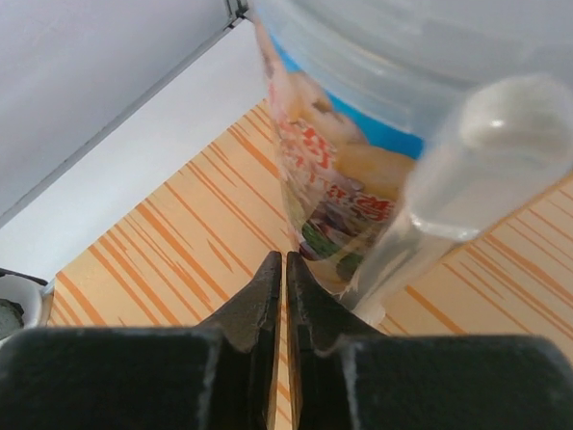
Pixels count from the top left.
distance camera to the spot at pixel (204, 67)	646 mm
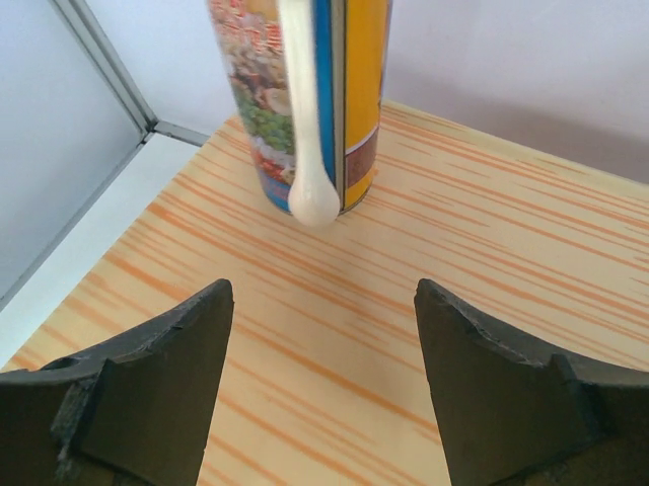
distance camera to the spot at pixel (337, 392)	166 mm
